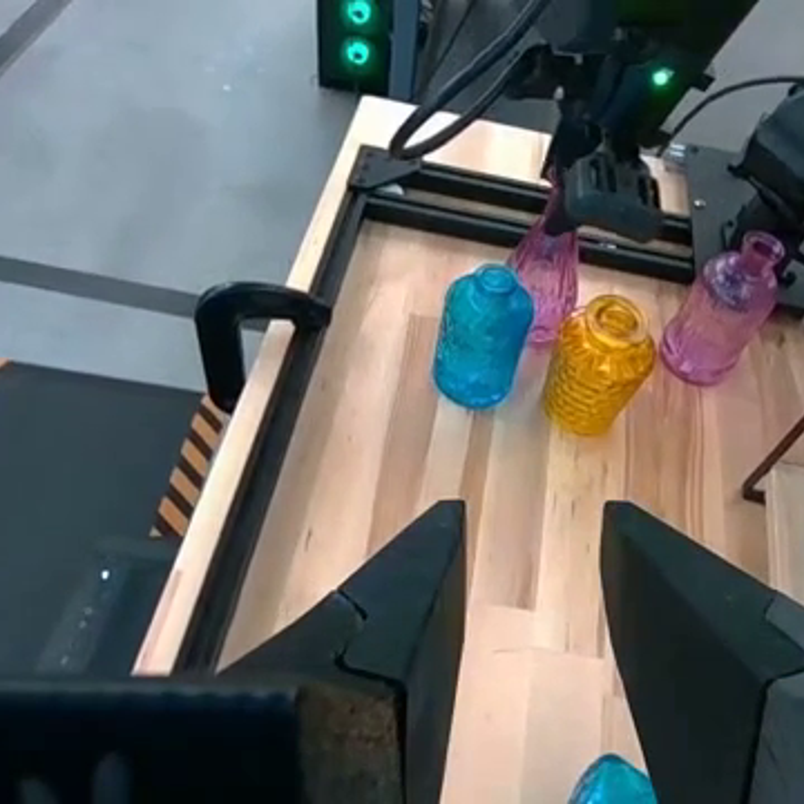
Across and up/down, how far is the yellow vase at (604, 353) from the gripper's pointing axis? Right 7.3 cm, down 7.6 cm.
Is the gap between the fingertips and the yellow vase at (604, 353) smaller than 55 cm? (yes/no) Yes.
